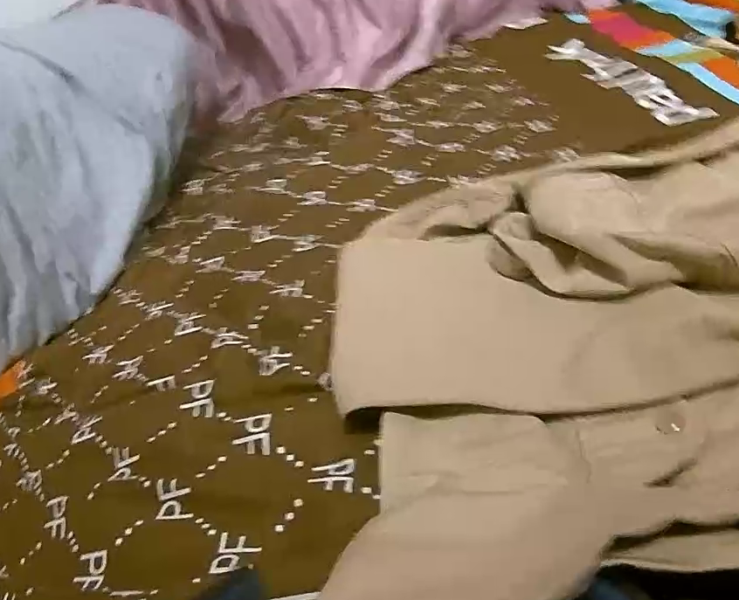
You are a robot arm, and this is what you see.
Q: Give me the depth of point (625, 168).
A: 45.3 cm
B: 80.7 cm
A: A
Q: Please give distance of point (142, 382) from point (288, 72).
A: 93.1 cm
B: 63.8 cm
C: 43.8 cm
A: A
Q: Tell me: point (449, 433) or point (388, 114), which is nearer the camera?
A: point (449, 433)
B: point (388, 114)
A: A
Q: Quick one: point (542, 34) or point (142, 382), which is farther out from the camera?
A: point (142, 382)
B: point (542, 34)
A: B
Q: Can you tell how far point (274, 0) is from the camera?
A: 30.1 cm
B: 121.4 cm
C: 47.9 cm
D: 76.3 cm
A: B
